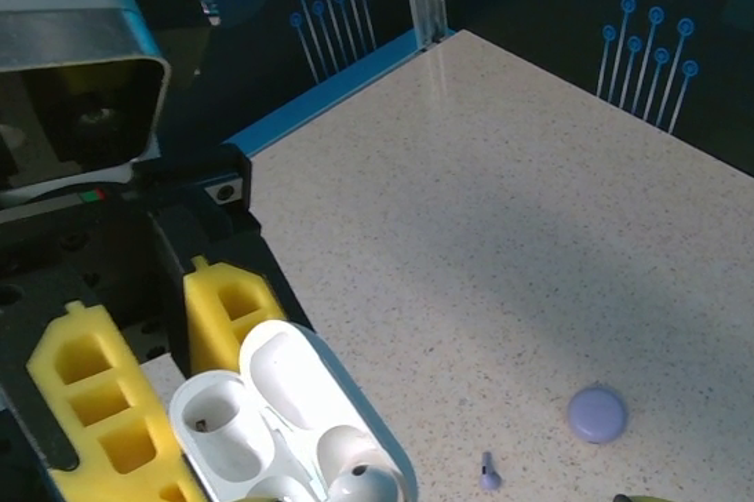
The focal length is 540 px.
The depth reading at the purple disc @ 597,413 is 45.8 centimetres.
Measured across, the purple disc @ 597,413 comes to 5.0 centimetres.
